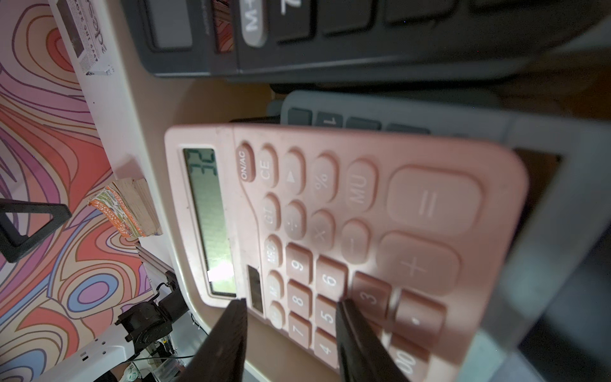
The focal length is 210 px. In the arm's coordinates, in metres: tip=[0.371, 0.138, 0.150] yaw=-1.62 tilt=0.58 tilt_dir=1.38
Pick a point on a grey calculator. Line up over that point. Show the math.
Grey calculator: at (397, 116)
Where the gripper would land: (313, 288)
Gap right in the picture ≈ 0.023 m
Gap up in the picture ≈ 0.077 m
Picture right, in the arm's axes = (cos(yaw), sin(yaw)) = (cos(-1.62), sin(-1.62)) = (-0.049, -0.999)
Picture up, in the arm's axes = (-sin(yaw), cos(yaw)) = (0.999, -0.049)
Move = gap right × picture right + gap up × picture up = 0.023 × (-0.049, -0.999) + 0.077 × (0.999, -0.049) = (0.076, -0.027) m
Goal = tip + move = (0.371, 0.138) + (0.076, -0.027) = (0.447, 0.111) m
Length of the move = √(0.076² + (-0.027)²) = 0.081 m
Lined up before moving (within 0.02 m)? 0.081 ≥ 0.02, so no
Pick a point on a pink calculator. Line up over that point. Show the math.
Pink calculator: at (331, 231)
Where the gripper would land: (313, 288)
Gap right in the picture ≈ 0.007 m
Gap up in the picture ≈ 0.033 m
Picture right, in the arm's axes = (cos(yaw), sin(yaw)) = (cos(-1.62), sin(-1.62)) = (-0.049, -0.999)
Picture up, in the arm's axes = (-sin(yaw), cos(yaw)) = (0.999, -0.049)
Move = gap right × picture right + gap up × picture up = 0.007 × (-0.049, -0.999) + 0.033 × (0.999, -0.049) = (0.033, -0.009) m
Goal = tip + move = (0.371, 0.138) + (0.033, -0.009) = (0.404, 0.129) m
Length of the move = √(0.033² + (-0.009)²) = 0.034 m
Lined up before moving (within 0.02 m)? 0.034 ≥ 0.02, so no
